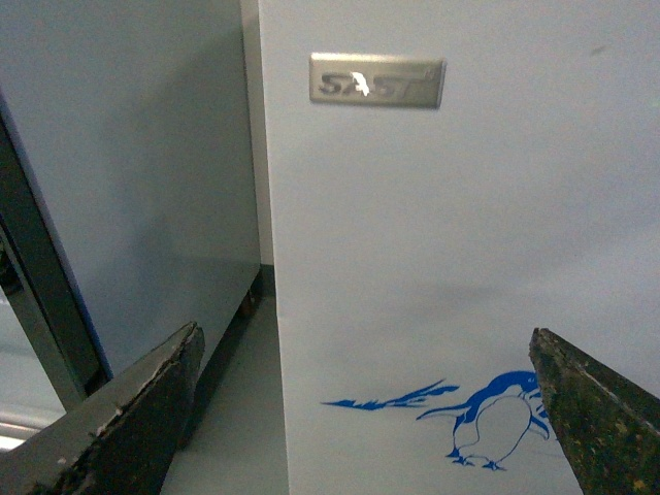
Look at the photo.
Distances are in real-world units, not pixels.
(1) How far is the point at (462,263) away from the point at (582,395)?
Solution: about 19.6cm
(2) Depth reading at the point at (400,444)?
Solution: about 37.8cm
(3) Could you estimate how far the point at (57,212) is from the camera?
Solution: about 40.1cm
